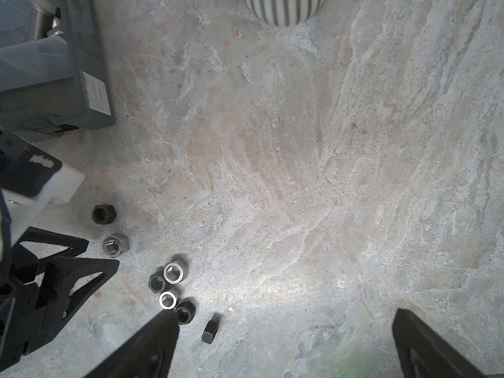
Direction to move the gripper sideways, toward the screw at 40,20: left.
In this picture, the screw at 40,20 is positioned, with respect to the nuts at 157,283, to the left.
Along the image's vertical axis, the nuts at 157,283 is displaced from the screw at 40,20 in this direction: down.
